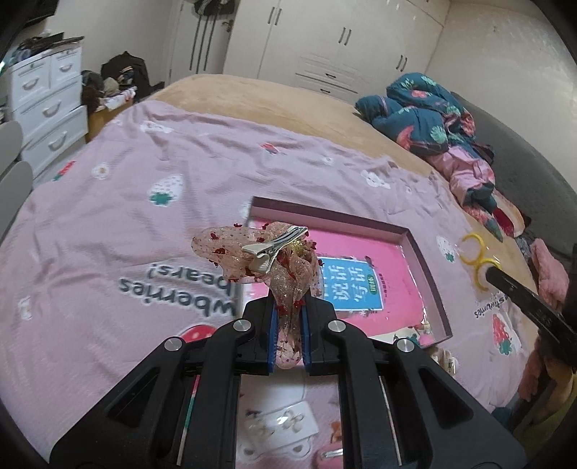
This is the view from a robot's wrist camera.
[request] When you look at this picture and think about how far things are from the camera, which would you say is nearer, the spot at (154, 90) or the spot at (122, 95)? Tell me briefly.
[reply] That's the spot at (122, 95).
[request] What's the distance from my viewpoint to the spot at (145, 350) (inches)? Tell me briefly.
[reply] It's roughly 6.5 inches from the lens.
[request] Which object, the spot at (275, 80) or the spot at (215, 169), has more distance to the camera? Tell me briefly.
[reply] I think the spot at (275, 80).
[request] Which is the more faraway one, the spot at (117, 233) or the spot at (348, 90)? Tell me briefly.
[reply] The spot at (348, 90) is more distant.
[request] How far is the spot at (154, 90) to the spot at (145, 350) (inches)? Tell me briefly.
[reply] The distance is about 130.2 inches.
